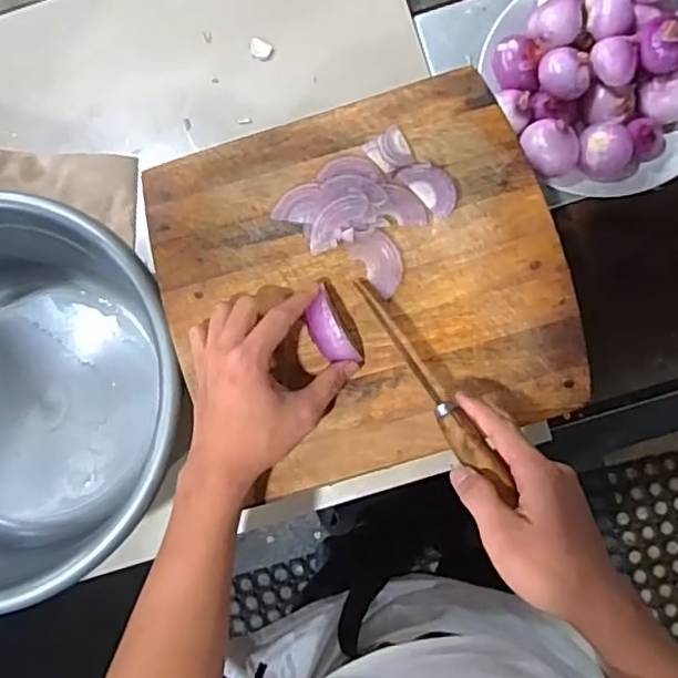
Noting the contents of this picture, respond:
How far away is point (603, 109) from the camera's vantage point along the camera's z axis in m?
0.612

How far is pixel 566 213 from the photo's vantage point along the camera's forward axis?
658mm

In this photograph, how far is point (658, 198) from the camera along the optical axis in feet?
2.136

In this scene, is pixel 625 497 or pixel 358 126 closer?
pixel 358 126

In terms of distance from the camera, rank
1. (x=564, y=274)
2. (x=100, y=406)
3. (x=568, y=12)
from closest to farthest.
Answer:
(x=564, y=274)
(x=568, y=12)
(x=100, y=406)

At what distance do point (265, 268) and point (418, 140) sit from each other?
0.158 metres

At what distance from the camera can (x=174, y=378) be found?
0.528m

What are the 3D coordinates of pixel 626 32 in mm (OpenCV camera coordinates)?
(257, -274, 586)

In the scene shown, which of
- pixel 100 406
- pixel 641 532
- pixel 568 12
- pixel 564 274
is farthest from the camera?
pixel 641 532

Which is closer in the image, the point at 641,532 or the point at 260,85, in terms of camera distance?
the point at 260,85

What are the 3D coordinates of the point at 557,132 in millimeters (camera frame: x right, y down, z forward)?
(195, -184, 583)

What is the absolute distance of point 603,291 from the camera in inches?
25.68

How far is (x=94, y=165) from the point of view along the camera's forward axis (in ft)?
2.210

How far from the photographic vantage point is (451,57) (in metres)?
0.687

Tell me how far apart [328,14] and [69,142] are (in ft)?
1.000

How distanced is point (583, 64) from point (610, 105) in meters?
0.055

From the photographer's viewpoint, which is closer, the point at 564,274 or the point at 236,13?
the point at 564,274

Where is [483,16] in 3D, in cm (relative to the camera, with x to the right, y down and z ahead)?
(15.1, -33.8, 68.4)

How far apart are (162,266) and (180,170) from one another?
0.262 feet

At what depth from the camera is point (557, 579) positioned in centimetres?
38.3

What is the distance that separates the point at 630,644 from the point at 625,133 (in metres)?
0.434

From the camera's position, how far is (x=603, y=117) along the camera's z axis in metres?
0.615

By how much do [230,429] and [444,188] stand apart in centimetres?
24.5
